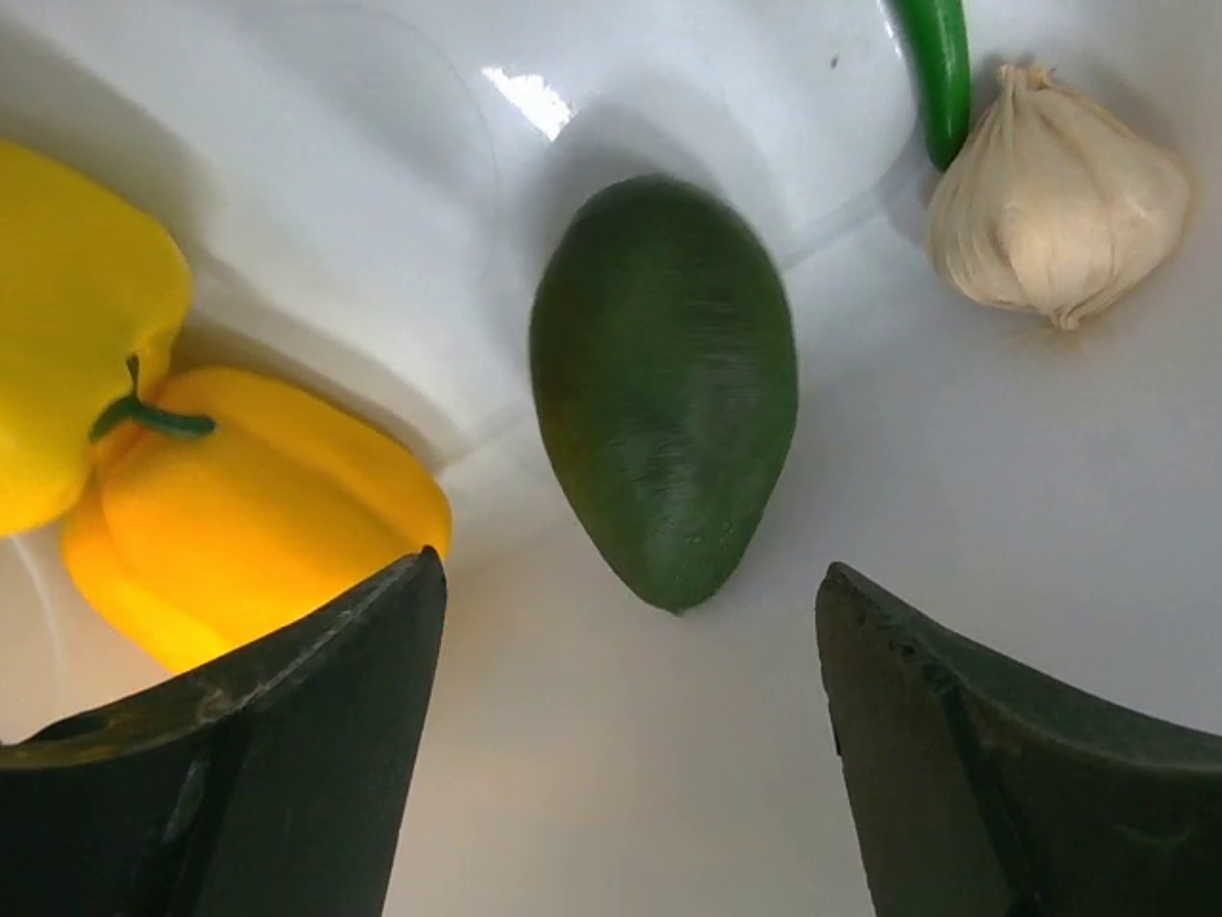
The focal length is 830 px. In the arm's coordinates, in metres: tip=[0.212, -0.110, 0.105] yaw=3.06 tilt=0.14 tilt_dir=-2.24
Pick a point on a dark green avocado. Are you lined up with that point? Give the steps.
Dark green avocado: at (659, 333)
Spot straight below the gripper: (615, 444)
Offset right in the picture ≈ 0.009 m
Offset up in the picture ≈ 0.020 m
Picture right, in the arm's axes = (cos(yaw), sin(yaw)) = (cos(3.06), sin(3.06)) = (-0.997, 0.082)
Picture up, in the arm's axes = (-sin(yaw), cos(yaw)) = (-0.082, -0.997)
Move = offset right × picture right + offset up × picture up = 0.009 × (-0.997, 0.082) + 0.020 × (-0.082, -0.997) = (-0.011, -0.019) m
Goal = tip + move = (0.212, -0.110) + (-0.011, -0.019) = (0.201, -0.129) m
Length of the move = √((-0.011)² + (-0.019)²) = 0.022 m
Lined up (within 0.02 m)? 0.022 ≥ 0.02, so no
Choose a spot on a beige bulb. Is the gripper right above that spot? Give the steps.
Beige bulb: at (1058, 214)
Spot straight below the gripper: (615, 444)
Offset right in the picture ≈ 0.088 m
Offset up in the picture ≈ 0.041 m
Picture right, in the arm's axes = (cos(yaw), sin(yaw)) = (cos(3.06), sin(3.06)) = (-0.997, 0.082)
Picture up, in the arm's axes = (-sin(yaw), cos(yaw)) = (-0.082, -0.997)
Move = offset right × picture right + offset up × picture up = 0.088 × (-0.997, 0.082) + 0.041 × (-0.082, -0.997) = (-0.091, -0.034) m
Goal = tip + move = (0.212, -0.110) + (-0.091, -0.034) = (0.121, -0.144) m
Length of the move = √((-0.091)² + (-0.034)²) = 0.097 m
Lined up (within 0.02 m)? 0.097 ≥ 0.02, so no
